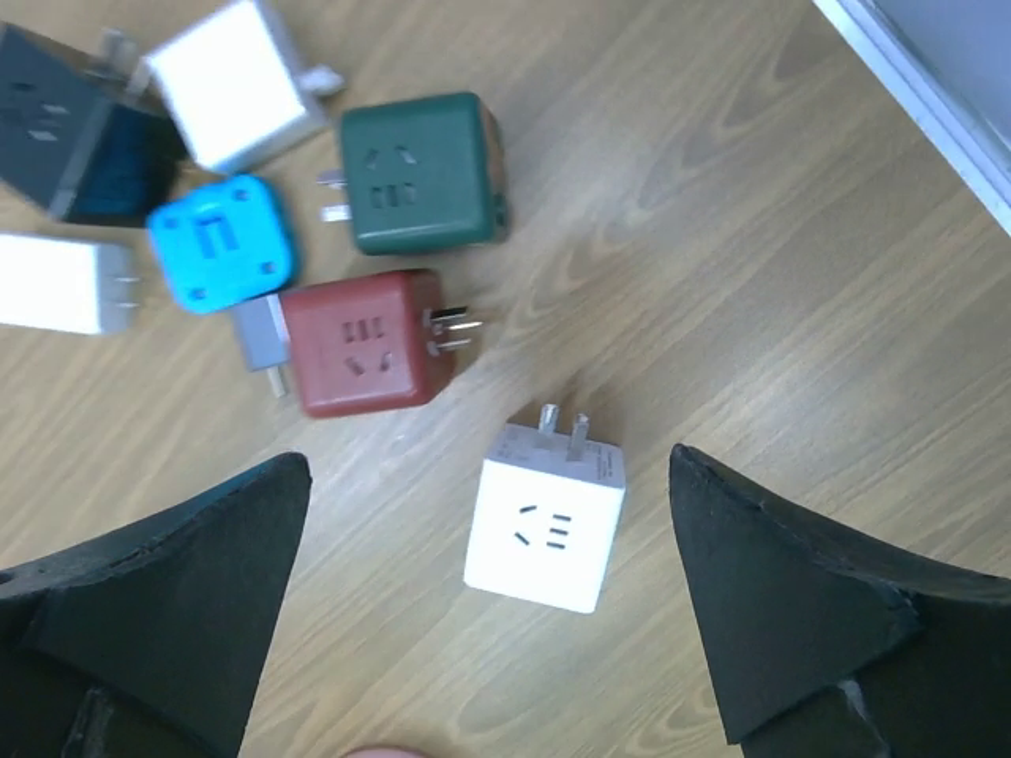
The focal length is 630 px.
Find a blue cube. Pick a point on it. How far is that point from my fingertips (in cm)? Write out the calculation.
Where the fingertips would meet: at (486, 464), depth ~ 14.9 cm
Blue cube: at (221, 242), depth ~ 30.2 cm
Ahead = object depth - fingertip depth = 30.2 - 14.9 = 15.3 cm
Right of the fingertips ~ -13.4 cm
Down from the fingertips ~ -8.8 cm
Straight-line distance = sqrt(ahead**2 + right**2 + down**2) = sqrt(15.3**2 + (-13.4)**2 + (-8.8)**2) = 22.2 cm
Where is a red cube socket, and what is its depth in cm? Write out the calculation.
Location: (367, 340)
Edges: (290, 356), (449, 332)
Apparent size = sqrt((449 - 290)**2 + (356 - 332)**2) = 161 px
Real size ~ 7.0 cm
Depth = focal length * real size / apparent size = 630 * 7.0 / 161 = 27.4 cm
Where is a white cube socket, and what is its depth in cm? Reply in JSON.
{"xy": [545, 521], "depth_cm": 25.8}
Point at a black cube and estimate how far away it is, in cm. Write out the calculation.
Location: (71, 127)
Edges: (22, 195), (107, 81)
Apparent size = sqrt((107 - 22)**2 + (195 - 81)**2) = 142 px
Real size ~ 6.1 cm
Depth = focal length * real size / apparent size = 630 * 6.1 / 142 = 27.1 cm
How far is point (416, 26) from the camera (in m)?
0.288
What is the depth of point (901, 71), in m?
0.267
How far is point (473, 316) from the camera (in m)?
0.308
